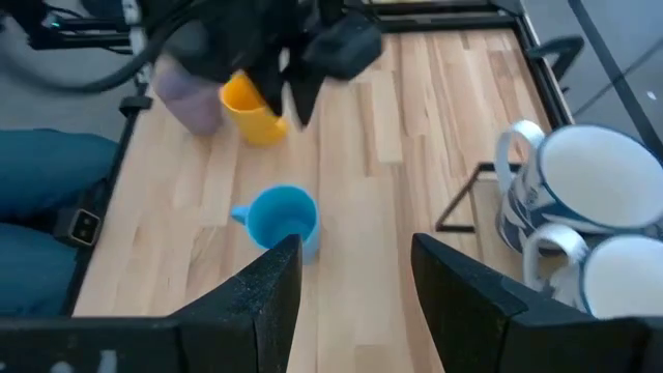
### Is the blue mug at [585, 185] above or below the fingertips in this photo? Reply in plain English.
The blue mug at [585, 185] appears above the fingertips in the photo.

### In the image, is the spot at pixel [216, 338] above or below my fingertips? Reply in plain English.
The spot at pixel [216, 338] appears below the fingertips in the image.

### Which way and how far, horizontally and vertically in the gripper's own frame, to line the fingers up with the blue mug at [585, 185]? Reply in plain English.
Shift 17.0 cm right and 2.4 cm down.

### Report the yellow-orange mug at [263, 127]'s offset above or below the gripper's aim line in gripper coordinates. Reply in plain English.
Shift 3.9 cm down.

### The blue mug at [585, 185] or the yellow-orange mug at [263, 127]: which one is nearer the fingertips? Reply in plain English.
That would be the blue mug.

